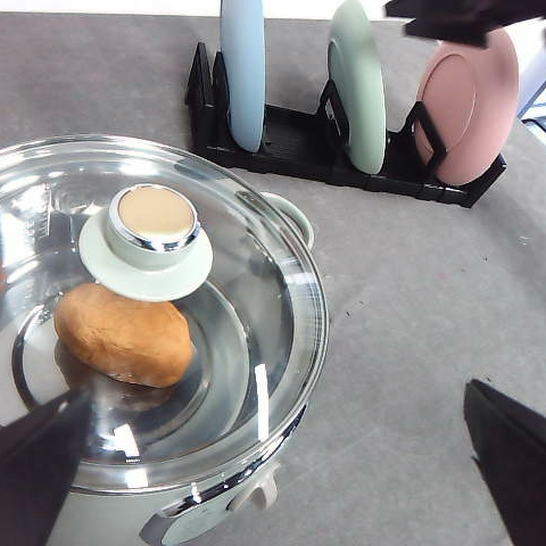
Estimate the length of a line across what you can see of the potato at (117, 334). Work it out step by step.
True size ~ 9.1 cm
Edges: (54, 318), (191, 353)
Apparent size = sqrt((191 - 54)**2 + (353 - 318)**2) = 141 px
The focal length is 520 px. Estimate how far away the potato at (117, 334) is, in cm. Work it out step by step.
Distance from the camera = focal length * true size / apparent size = 520 * 9.1 / 141 = 33.6 cm
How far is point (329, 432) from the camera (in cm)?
44.8
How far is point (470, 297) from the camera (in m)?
0.625
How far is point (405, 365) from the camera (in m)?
0.524
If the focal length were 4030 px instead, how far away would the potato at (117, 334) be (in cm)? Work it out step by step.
Distance from the camera = focal length * true size / apparent size = 4030 * 9.1 / 141 = 260.1 cm
